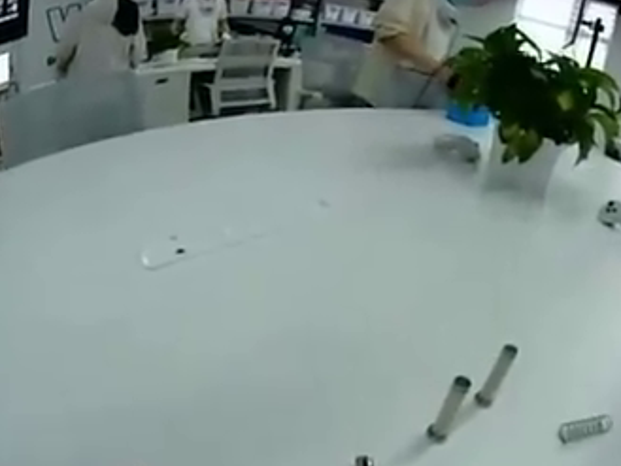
**Question:** Compute the depth of the point at (482, 291) in camera coordinates. Answer in inches. Tell me briefly.
**Answer:** 16.0 inches.

**Question:** Depth estimate for the point at (153, 266), please. Answer in inches. Tell me briefly.
**Answer:** Depth: 16.3 inches.

**Question:** Give me the range from the camera to the point at (274, 159). Answer in inches. Tell me briefly.
**Answer:** Somewhere near 29.3 inches.

**Question:** Please tell me the depth of the point at (404, 63) as seen from the camera. Answer in inches. Tell me briefly.
**Answer:** It's roughly 53.2 inches from the lens.

